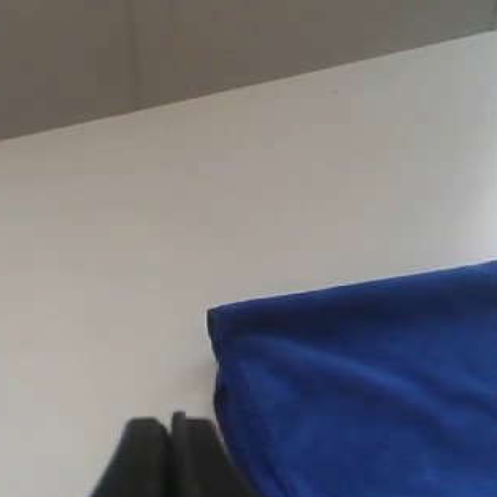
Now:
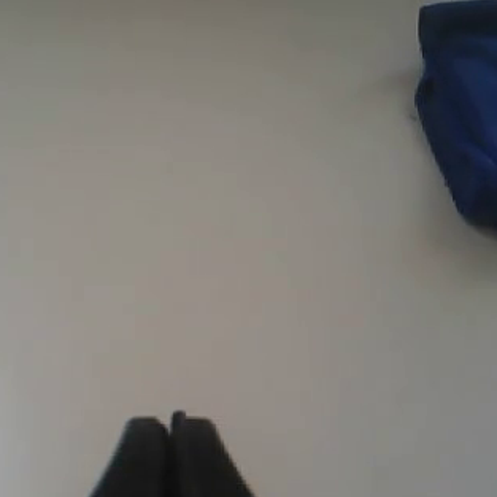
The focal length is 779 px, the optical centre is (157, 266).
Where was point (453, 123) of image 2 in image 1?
[251, 444]
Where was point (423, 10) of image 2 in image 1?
[209, 311]
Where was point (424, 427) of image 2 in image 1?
out of view
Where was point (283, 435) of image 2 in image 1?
out of view
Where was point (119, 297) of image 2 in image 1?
out of view
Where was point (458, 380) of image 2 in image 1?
out of view
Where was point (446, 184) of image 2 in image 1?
out of view
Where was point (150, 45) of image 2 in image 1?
out of view
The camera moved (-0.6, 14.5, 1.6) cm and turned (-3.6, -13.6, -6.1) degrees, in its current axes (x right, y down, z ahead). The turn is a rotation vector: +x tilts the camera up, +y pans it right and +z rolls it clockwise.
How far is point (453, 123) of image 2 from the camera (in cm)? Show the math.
Same point in image 1: (251, 444)
Lens distortion: small
Corrected for the turn = (251, 444) rotated by (3.6, 13.6, 6.1) degrees = (427, 421)
Parallax in y = 421 − 123 = 298 px
Pixels from centre = 421 − 266 = 155 px
Depth = (focal length × move down − pixels from centre × move ahead) / parallax = (779 × 14.5 − 155 × 1.6) / 298 = (11295.5 − 248) / 298 = 11047.5 / 298 = 37.1 cm
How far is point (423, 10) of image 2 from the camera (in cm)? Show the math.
Same point in image 1: (209, 311)
Lens distortion: small
Corrected for the turn = (209, 311) rotated by (3.6, 13.6, 6.1) degrees = (398, 278)
Parallax in y = 278 − 10 = 268 px
Pixels from centre = 278 − 266 = 12 px
Depth = (focal length × move down − pixels from centre × move ahead) / parallax = (779 × 14.5 − 12 × 1.6) / 268 = (11295.5 − 19.2) / 268 = 11276.3 / 268 = 42.1 cm
